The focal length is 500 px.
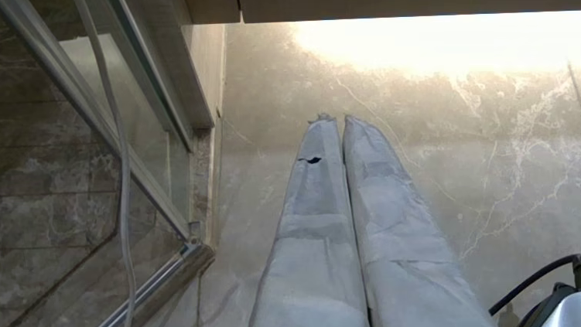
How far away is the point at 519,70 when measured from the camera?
0.73m

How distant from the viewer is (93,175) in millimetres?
652

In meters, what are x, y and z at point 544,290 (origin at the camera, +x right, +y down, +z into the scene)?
(0.293, 0.147, 0.570)

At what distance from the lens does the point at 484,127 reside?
0.69m

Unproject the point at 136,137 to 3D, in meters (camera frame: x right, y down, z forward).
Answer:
(-0.141, -0.024, 0.459)

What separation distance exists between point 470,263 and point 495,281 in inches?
1.38

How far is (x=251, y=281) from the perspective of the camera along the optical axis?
608mm

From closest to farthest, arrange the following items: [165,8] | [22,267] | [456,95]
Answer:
[165,8]
[22,267]
[456,95]

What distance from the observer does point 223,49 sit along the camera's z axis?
75.3cm

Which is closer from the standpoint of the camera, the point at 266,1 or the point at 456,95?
the point at 266,1

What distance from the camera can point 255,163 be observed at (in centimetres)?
68.5

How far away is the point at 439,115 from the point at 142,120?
41.4 centimetres

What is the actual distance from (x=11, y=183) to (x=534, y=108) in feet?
2.34

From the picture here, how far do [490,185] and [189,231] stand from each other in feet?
1.28

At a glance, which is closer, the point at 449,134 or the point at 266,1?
the point at 266,1

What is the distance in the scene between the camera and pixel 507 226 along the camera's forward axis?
0.63 meters

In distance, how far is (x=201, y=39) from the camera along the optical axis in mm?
597

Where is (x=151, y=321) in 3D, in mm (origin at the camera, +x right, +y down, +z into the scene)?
(-163, 186, 585)

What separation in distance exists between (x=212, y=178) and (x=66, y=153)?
0.20 meters

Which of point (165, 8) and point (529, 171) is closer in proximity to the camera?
point (165, 8)

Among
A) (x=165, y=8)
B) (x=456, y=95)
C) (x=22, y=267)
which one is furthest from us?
(x=456, y=95)

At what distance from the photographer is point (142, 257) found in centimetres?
58.1

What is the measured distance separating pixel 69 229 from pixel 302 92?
1.192 feet
